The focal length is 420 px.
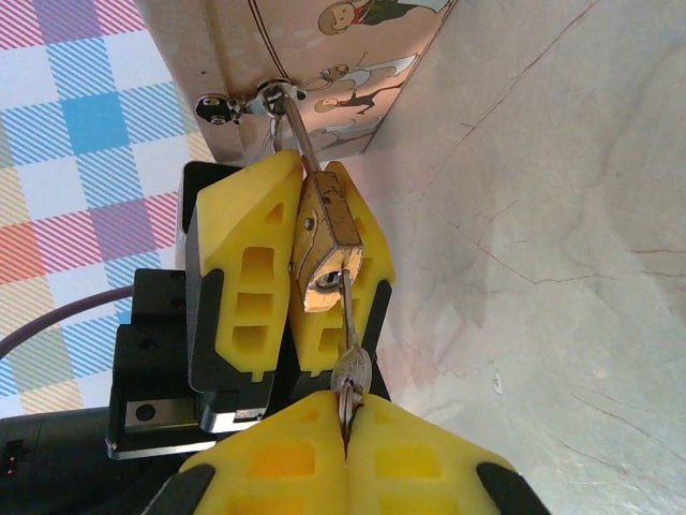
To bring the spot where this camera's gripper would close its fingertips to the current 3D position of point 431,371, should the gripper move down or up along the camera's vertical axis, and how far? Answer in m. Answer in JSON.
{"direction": "down", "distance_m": 0.027}

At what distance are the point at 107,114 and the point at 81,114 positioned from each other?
3.8 cm

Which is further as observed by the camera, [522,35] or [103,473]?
[103,473]

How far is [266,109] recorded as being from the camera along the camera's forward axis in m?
0.141

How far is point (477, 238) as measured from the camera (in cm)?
14.5

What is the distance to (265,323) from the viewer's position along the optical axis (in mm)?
120

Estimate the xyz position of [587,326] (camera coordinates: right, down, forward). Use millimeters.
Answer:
(61, 16, 101)

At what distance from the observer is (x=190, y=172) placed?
0.191 meters

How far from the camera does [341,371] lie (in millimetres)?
92

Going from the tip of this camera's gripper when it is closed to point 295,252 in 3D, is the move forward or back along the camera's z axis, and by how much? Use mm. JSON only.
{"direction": "forward", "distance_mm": 20}

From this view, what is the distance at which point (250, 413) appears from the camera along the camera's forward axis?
0.131 metres

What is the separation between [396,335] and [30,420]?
205 millimetres

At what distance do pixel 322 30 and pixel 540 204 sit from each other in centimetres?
7.6

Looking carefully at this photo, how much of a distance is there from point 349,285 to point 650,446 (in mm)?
75

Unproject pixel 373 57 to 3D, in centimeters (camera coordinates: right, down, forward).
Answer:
(1.2, -6.8, 14.2)

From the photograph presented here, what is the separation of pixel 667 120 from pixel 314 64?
98 millimetres

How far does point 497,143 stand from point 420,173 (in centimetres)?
6.1

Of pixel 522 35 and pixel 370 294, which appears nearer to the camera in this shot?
pixel 522 35

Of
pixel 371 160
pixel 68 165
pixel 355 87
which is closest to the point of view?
pixel 355 87

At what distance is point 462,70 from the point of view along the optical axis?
12.9 cm

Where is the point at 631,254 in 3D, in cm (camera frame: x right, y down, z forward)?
(5.9, -0.1, 8.4)

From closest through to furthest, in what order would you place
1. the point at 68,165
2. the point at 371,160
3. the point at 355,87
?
the point at 355,87 < the point at 371,160 < the point at 68,165

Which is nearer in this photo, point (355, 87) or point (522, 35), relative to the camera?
point (522, 35)

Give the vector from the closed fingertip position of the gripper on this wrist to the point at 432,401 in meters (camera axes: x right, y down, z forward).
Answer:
(0.053, 0.047, 0.150)

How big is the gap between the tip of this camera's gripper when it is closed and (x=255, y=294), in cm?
4.3

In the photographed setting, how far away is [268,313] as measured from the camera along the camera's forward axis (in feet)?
0.391

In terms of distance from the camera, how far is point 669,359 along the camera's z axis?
81 mm
